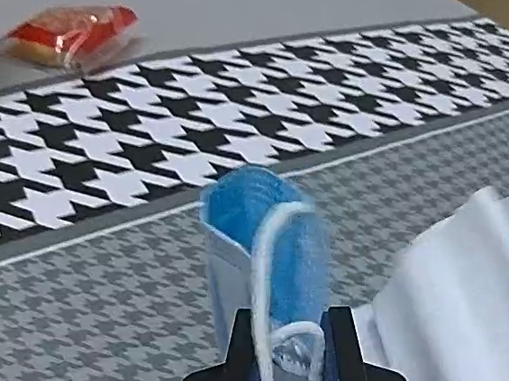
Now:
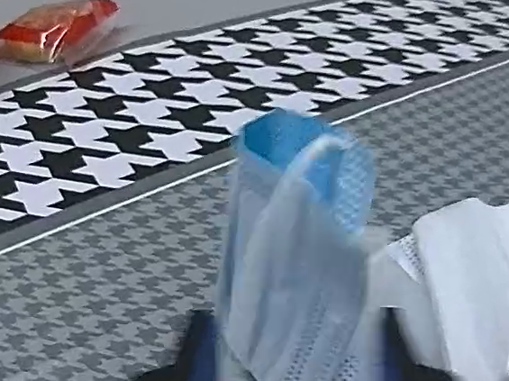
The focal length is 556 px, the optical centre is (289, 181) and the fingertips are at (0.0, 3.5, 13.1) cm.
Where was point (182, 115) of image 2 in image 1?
[197, 137]
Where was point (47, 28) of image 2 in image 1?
[64, 32]
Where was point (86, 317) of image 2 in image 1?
[95, 337]
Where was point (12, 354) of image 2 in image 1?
[16, 369]
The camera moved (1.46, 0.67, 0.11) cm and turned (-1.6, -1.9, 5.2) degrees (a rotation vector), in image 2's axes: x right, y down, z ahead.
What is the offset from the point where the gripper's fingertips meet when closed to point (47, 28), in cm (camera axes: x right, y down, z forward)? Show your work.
Same point in image 1: (64, 32)
Lens distortion: too large to triangulate
Estimated depth ≈ 29.5 cm
Right of the camera ≈ -14.2 cm
Down from the camera ≈ -9.0 cm
Offset = (right, down, depth) - fingertips = (-14.2, -9.0, 29.5) - (0.0, 3.5, 13.1) = (-14.2, -12.5, 16.4) cm
Between the fingers? no
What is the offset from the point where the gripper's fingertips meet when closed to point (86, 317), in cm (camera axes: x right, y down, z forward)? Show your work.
Same point in image 1: (95, 337)
Lens distortion: significant, but it mostly cancels in the depth
Corrected for the turn = (95, 337) rotated by (1.6, 1.9, -5.2) degrees = (131, 335)
Parallax in x = 131 - 86 = 45 px
Pixels from centre = 131 - 289 = -158 px
Depth = (focal length · move right - pixels from centre · move ahead) / parallax = (556 · 1.46 - (-158) · 0.11) / 45 = (811.76 - (-17.38)) / 45 = 829.14 / 45 = 18.4 cm
Right of the camera ≈ -7.2 cm
Down from the camera ≈ 4.8 cm
Offset = (right, down, depth) - fingertips = (-7.2, 4.8, 18.4) - (0.0, 3.5, 13.1) = (-7.2, 1.3, 5.3) cm
Between the fingers? no
